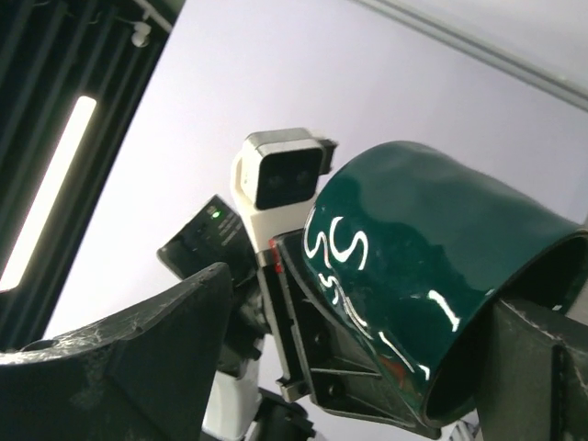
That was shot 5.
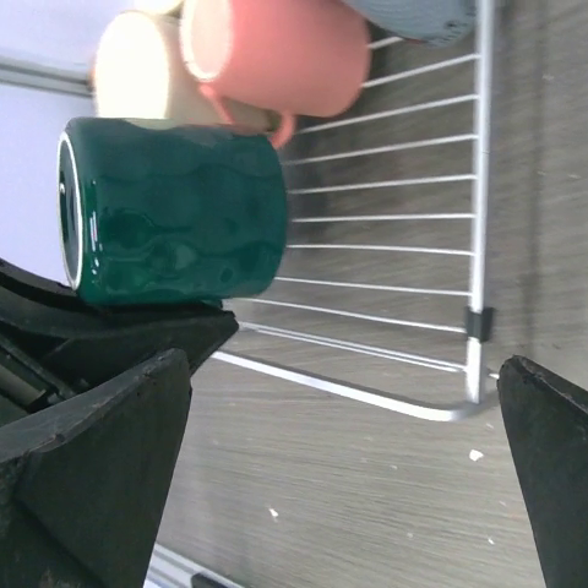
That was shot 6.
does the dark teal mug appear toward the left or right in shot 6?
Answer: left
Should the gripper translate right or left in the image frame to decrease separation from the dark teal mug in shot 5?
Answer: right
